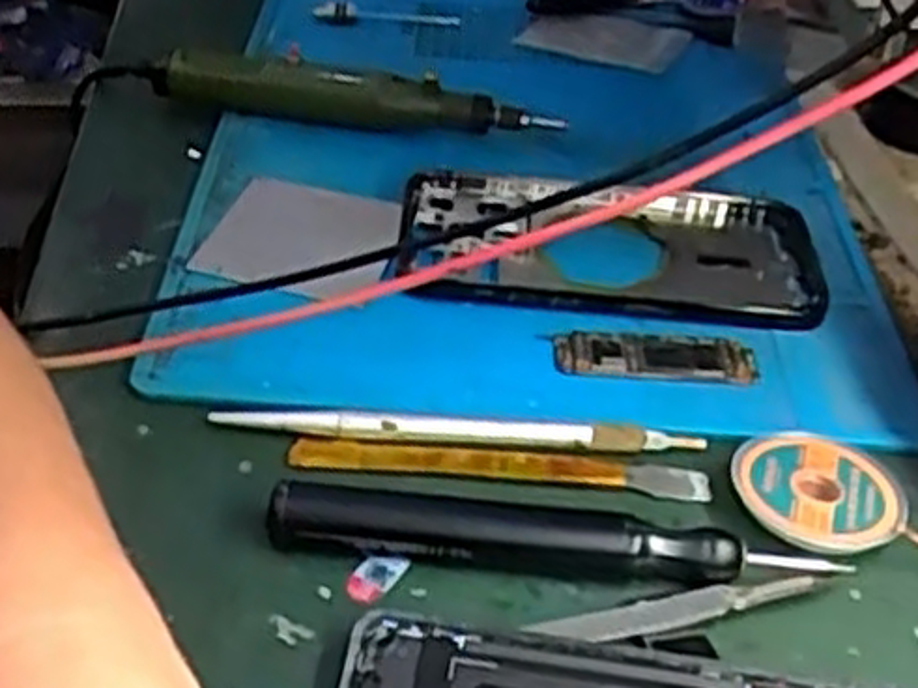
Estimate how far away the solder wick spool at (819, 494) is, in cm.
34.2
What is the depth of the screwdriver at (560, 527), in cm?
32.6
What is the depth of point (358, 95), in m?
0.507
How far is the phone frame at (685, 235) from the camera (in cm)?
44.4
